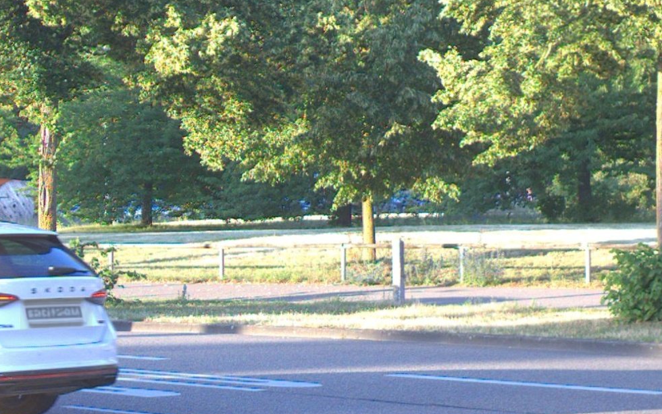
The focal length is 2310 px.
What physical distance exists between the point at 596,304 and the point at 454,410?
571 inches

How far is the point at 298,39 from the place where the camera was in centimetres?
3311

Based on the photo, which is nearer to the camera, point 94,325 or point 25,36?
point 94,325

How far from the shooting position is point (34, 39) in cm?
3313

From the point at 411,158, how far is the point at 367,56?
2.54m

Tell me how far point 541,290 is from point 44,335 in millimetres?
21464

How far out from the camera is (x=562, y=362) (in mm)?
23156

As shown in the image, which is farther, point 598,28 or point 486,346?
point 598,28

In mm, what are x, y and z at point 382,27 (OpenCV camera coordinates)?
(871, -3006, 39041)

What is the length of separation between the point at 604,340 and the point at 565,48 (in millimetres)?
3546

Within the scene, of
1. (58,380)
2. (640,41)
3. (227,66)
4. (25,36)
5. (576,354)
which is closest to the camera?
(58,380)

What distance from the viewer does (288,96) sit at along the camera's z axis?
33.5 metres

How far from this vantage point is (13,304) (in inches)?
565

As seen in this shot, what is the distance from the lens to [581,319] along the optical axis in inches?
1164

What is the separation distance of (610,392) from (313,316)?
10824 millimetres

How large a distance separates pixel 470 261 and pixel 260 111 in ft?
28.6

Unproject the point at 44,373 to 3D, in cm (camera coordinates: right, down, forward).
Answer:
(-179, 104, 1445)

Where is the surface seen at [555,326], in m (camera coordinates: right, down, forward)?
(2.62, 1.39, 27.24)

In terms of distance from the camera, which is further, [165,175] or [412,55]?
[165,175]

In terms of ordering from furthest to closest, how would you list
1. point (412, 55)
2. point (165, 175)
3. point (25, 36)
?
point (165, 175)
point (412, 55)
point (25, 36)

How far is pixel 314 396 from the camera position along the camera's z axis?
1882 centimetres

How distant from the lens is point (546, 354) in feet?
80.2

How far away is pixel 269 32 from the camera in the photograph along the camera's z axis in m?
32.4
